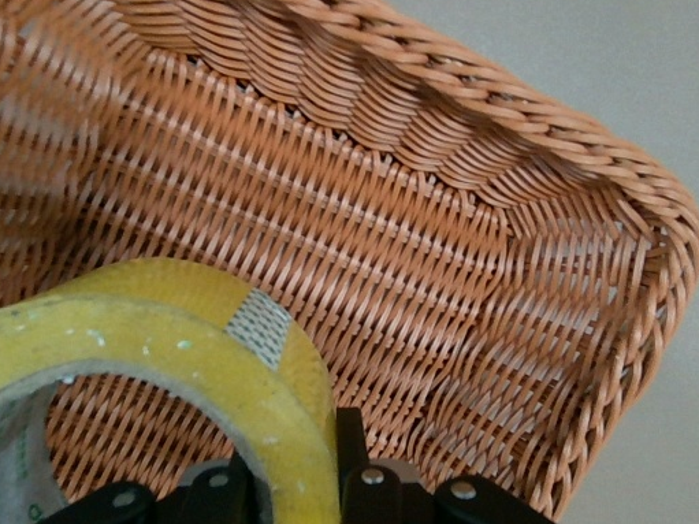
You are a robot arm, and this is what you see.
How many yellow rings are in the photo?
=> One
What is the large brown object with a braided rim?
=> A wicker basket
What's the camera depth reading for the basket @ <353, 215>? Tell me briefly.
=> 21.8 cm, roughly.
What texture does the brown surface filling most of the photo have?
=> A woven, wicker texture
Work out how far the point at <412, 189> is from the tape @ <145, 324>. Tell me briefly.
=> Just about 13.7 cm.
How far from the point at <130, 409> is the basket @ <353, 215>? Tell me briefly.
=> Just about 12.5 cm.
